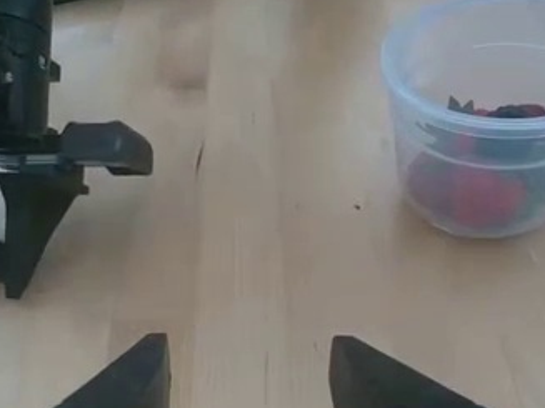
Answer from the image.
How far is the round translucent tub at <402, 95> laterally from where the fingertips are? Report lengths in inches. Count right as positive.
2.9
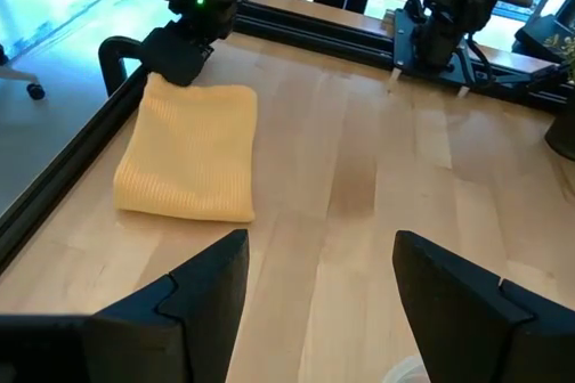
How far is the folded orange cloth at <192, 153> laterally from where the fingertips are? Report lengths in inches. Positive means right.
-4.2
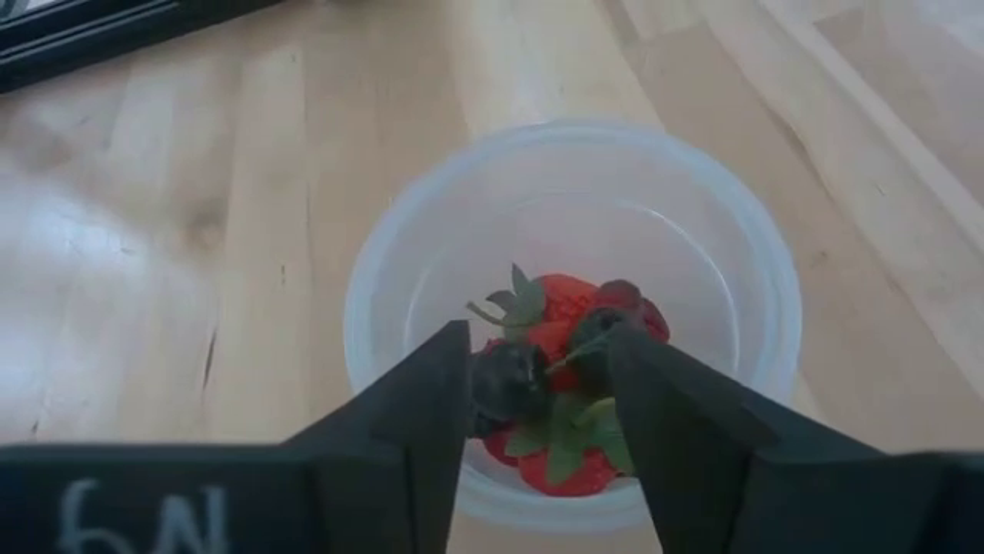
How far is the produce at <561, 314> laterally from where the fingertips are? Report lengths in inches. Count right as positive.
0.4
